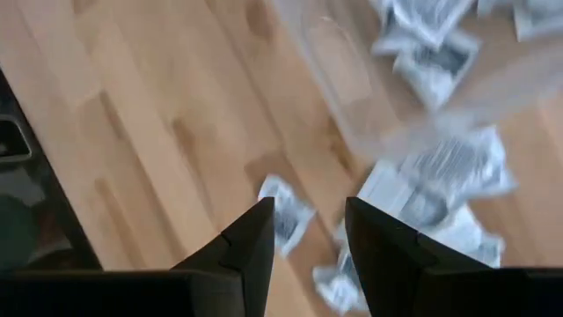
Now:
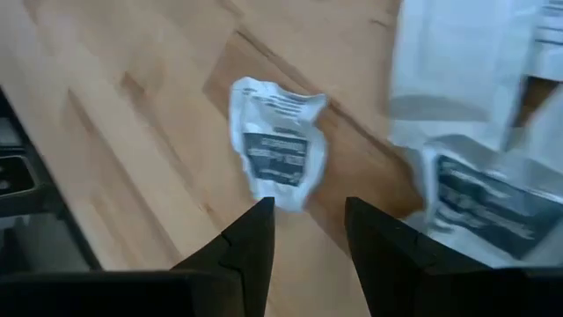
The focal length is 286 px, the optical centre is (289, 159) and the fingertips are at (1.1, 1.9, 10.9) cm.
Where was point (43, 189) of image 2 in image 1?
[35, 158]
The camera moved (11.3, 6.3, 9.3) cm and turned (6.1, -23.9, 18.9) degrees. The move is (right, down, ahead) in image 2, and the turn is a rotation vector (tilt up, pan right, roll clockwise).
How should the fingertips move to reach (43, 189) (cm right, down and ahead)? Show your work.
Match in image 1: (35, 158)
Lens distortion: small
Corrected for the turn = (35, 158) rotated by (-6.1, 23.9, -18.9) degrees = (208, 234)
Disparity in x = 208 − 43 = 165 px
Pixels from centre = 208 − 289 = -81 px
Depth = (focal length × move right − pixels from centre × move ahead) / disparity = (286 × 11.3 − (-81) × 9.3) / 165 = (3231.8 − (-753.3)) / 165 = 3985.1 / 165 = 24.2 cm
Right of the camera ≈ -21.1 cm
Down from the camera ≈ 2.6 cm
From the fingertips = (right, down, depth) − fingertips = (-21.1, 2.6, 24.2) − (1.1, 1.9, 10.9) = (-22.2, 0.7, 13.3) cm
Between the fingers? no
